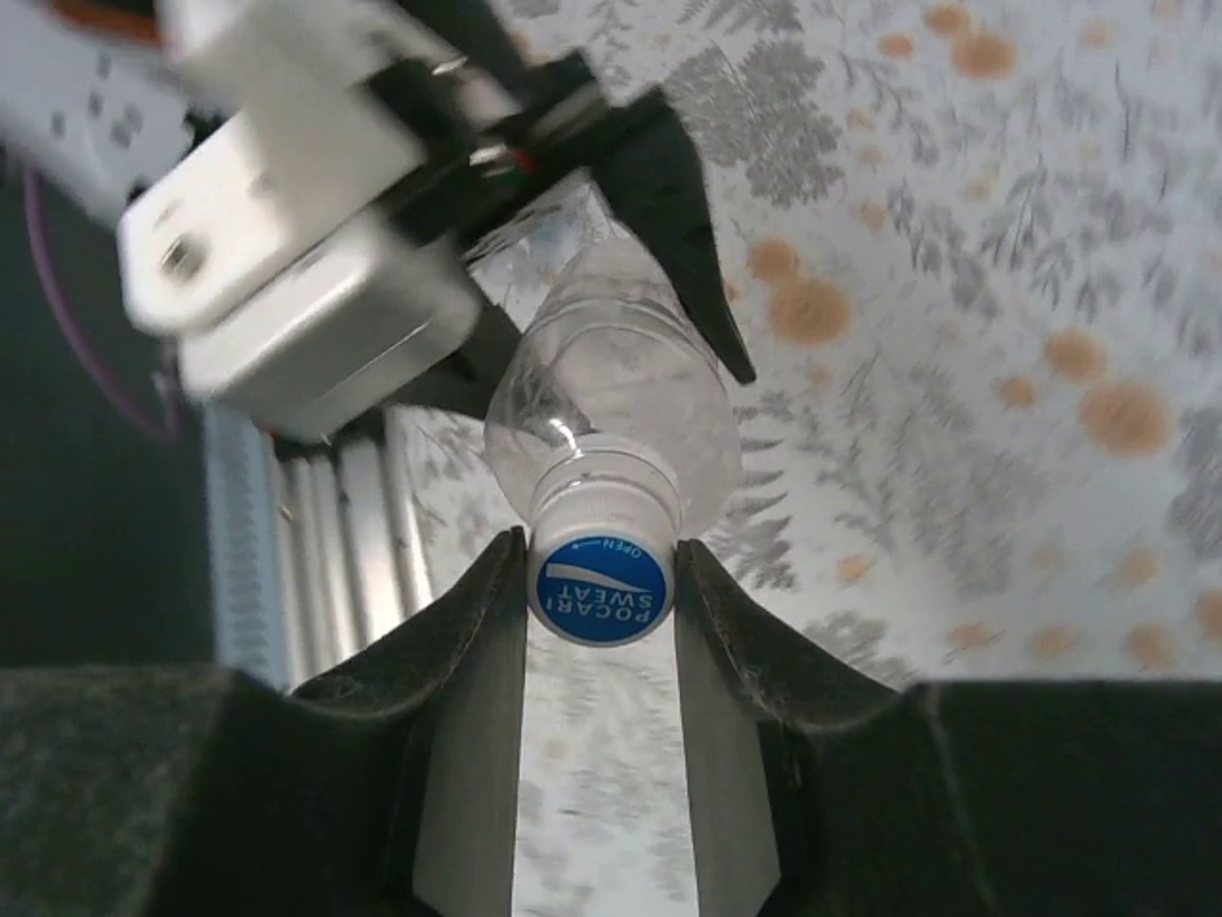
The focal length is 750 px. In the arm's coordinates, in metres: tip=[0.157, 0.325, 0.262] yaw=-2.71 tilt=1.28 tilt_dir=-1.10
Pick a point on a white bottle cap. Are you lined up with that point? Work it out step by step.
White bottle cap: at (600, 572)
Spot straight below the gripper: (605, 552)
Offset right in the picture ≈ 0.004 m
Offset up in the picture ≈ -0.012 m
Picture right, in the arm's axes = (cos(yaw), sin(yaw)) = (cos(-2.71), sin(-2.71)) = (-0.908, -0.418)
Picture up, in the arm's axes = (-sin(yaw), cos(yaw)) = (0.418, -0.908)
Move = offset right × picture right + offset up × picture up = 0.004 × (-0.908, -0.418) + (-0.012) × (0.418, -0.908) = (-0.009, 0.009) m
New position = tip + move = (0.157, 0.325) + (-0.009, 0.009) = (0.148, 0.334) m
Distance to move = √((-0.009)² + 0.009²) = 0.013 m
Lined up (within 0.02 m)? 0.013 < 0.02, so yes
